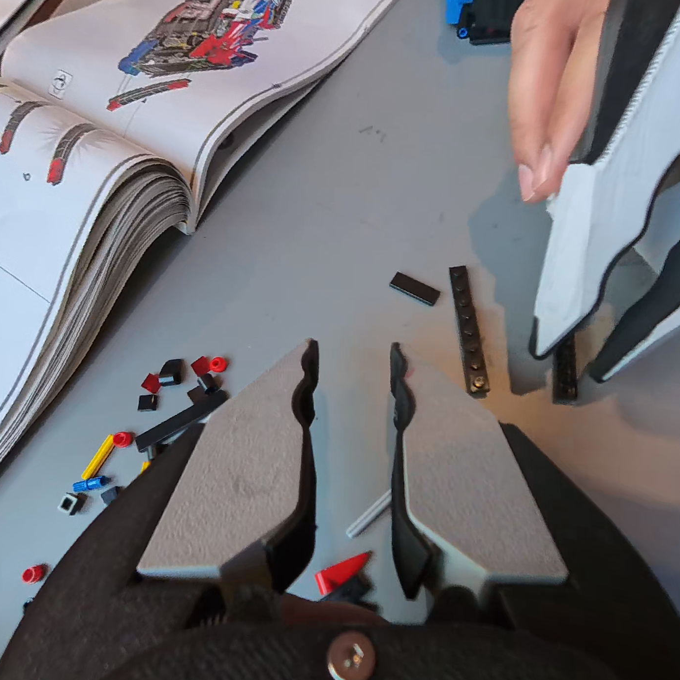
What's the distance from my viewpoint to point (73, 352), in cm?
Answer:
20.8
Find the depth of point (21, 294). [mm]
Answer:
203
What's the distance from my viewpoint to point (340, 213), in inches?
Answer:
8.8
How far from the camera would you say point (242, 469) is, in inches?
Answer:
3.2
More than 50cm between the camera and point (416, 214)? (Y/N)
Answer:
N.
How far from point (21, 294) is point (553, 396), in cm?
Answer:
25.2
